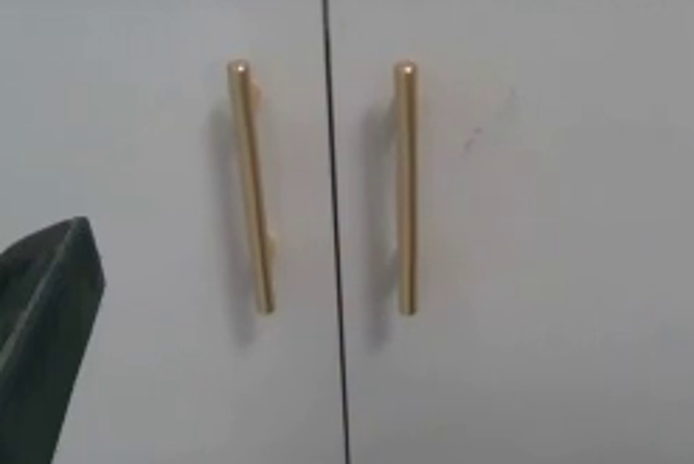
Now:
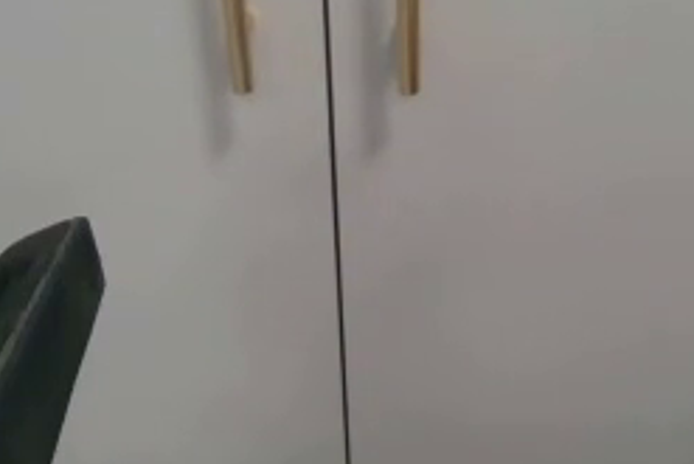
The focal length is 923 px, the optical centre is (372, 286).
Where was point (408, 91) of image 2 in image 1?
[408, 311]
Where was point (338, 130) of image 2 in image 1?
[346, 329]
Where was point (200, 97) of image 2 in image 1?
[226, 304]
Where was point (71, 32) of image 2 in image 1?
[115, 256]
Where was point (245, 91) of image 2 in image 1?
[267, 310]
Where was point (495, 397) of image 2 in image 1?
out of view
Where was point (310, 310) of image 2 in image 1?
out of view
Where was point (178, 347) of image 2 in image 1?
out of view
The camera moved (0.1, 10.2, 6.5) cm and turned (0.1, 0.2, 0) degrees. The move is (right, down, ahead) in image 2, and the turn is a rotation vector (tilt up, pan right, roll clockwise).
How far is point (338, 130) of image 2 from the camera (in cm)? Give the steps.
Match in image 1: (346, 329)
Lens distortion: small
Corrected for the turn = (346, 329) rotated by (-0.1, -0.2, 0) degrees = (343, 331)
Parallax in y = 331 - 130 = 201 px
Pixels from centre = 331 - 286 = 45 px
Depth = (focal length · move down - pixels from centre · move ahead) / parallax = (923 · 10.2 - 45 · 6.5) / 201 = (9414.6 - 292.5) / 201 = 9122.1 / 201 = 45.4 cm
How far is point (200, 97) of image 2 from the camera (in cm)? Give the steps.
Match in image 1: (226, 304)
Lens distortion: small
Corrected for the turn = (226, 304) rotated by (-0.1, -0.2, 0) degrees = (223, 306)
Parallax in y = 306 - 97 = 209 px
Pixels from centre = 306 - 286 = 20 px
Depth = (focal length · move down - pixels from centre · move ahead) / parallax = (923 · 10.2 - 20 · 6.5) / 209 = (9414.6 - 130) / 209 = 9284.6 / 209 = 44.4 cm
